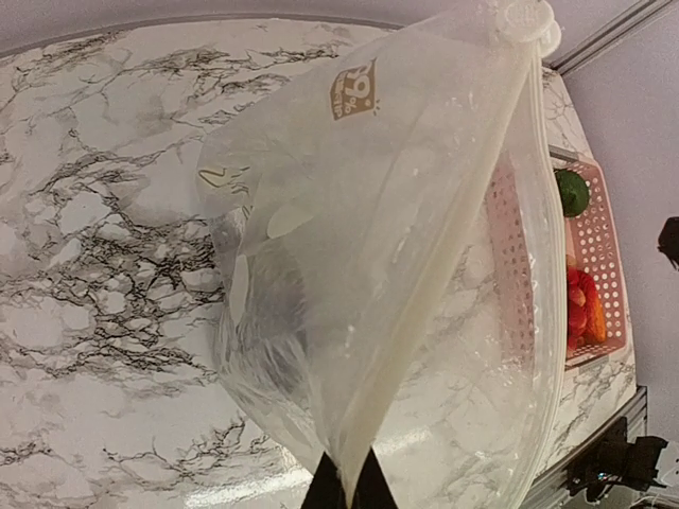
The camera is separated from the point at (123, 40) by 32.4 cm.
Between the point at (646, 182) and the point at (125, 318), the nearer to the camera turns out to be the point at (125, 318).
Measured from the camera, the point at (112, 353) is 27.9 cm away.
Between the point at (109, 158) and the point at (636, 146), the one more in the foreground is the point at (109, 158).
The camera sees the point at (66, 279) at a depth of 27.3 cm.
